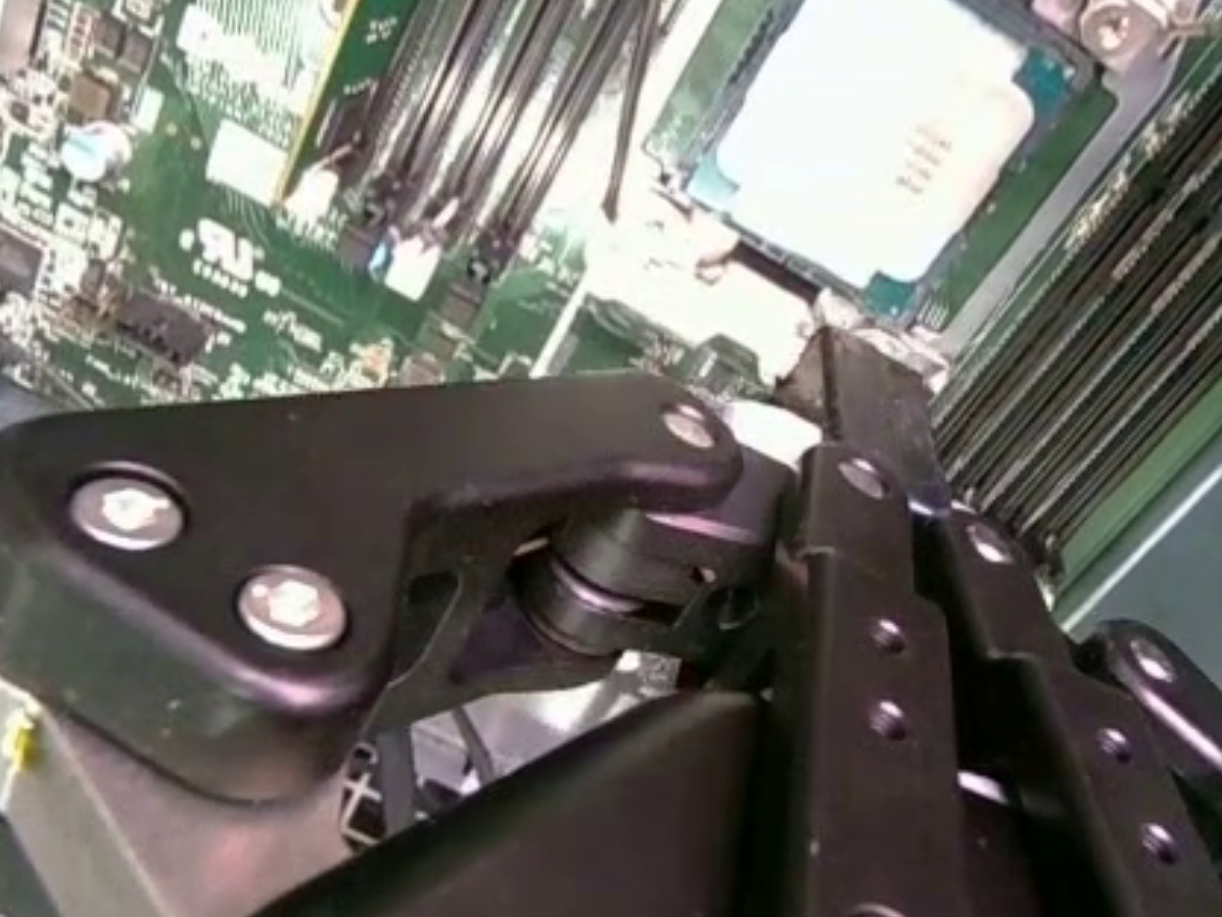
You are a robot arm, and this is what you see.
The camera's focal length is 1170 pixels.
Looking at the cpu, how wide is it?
0.045m.
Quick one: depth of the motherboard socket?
0.186m.
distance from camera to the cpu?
0.198m.
